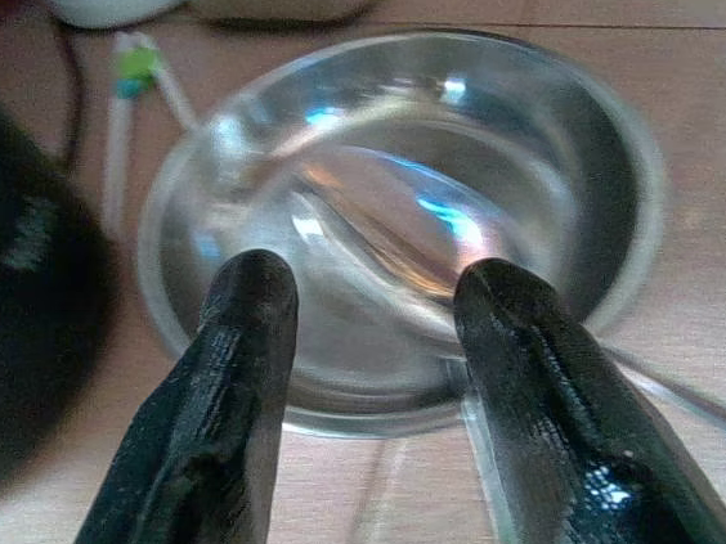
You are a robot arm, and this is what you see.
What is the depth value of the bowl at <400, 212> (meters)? 0.186
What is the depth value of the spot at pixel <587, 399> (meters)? 0.062
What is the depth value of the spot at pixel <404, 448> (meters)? 0.155
